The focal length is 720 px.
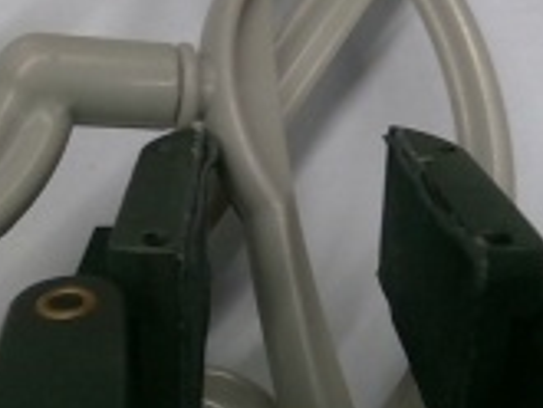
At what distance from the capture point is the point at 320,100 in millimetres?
148

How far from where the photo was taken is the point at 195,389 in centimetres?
7.7

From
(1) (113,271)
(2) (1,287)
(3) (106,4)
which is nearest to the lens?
(1) (113,271)

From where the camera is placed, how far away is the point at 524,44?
0.504 ft

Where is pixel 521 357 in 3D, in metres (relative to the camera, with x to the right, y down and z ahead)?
(0.025, 0.015, 0.076)

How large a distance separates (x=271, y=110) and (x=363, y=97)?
0.202 ft

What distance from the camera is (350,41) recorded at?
0.502 feet

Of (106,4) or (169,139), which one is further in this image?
(106,4)

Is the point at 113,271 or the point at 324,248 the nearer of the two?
the point at 113,271

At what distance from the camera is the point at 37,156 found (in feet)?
0.298

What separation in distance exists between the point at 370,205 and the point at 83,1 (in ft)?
0.247

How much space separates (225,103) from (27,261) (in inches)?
2.51

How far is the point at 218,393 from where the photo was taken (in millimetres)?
96

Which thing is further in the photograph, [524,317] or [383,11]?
[383,11]

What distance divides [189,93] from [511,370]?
4.8 centimetres

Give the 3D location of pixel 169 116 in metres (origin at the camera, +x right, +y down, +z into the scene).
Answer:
(-0.013, -0.011, 0.089)

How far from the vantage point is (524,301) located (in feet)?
0.241

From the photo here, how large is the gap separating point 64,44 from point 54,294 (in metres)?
0.041

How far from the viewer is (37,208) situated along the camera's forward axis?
135 millimetres

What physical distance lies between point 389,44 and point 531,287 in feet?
0.298

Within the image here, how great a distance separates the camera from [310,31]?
126mm

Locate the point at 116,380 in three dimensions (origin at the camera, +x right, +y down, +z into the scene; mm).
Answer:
(-12, 14, 58)

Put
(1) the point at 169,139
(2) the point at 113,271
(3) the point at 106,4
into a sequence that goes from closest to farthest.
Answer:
(2) the point at 113,271 < (1) the point at 169,139 < (3) the point at 106,4
